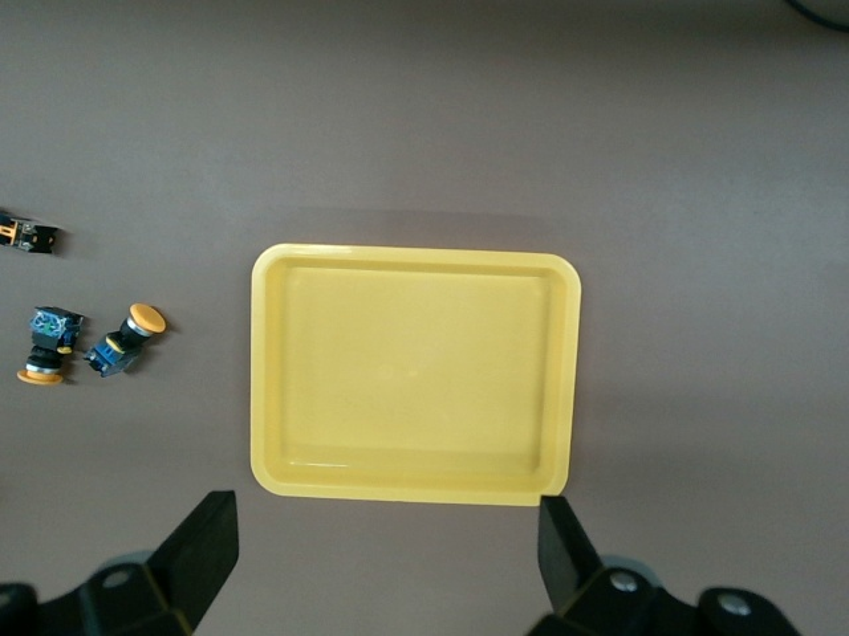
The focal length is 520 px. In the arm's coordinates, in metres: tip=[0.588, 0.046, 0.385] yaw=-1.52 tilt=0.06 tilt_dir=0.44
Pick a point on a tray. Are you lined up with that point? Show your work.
Tray: at (414, 370)
Where the gripper would land: (422, 353)
Error right in the image ≈ -0.009 m
Error up in the image ≈ -0.019 m
Image right, in the arm's axes = (cos(yaw), sin(yaw)) = (cos(-1.52), sin(-1.52)) = (0.051, -0.999)
Image up, in the arm's axes = (-sin(yaw), cos(yaw)) = (0.999, 0.051)
Move = error right × image right + error up × image up = -0.009 × (0.051, -0.999) + (-0.019) × (0.999, 0.051) = (-0.019, 0.008) m
Goal = tip + move = (0.588, 0.046) + (-0.019, 0.008) = (0.569, 0.054) m
Distance to move = √((-0.019)² + 0.008²) = 0.021 m
Lined up (within 0.02 m)? 0.021 ≥ 0.02, so no
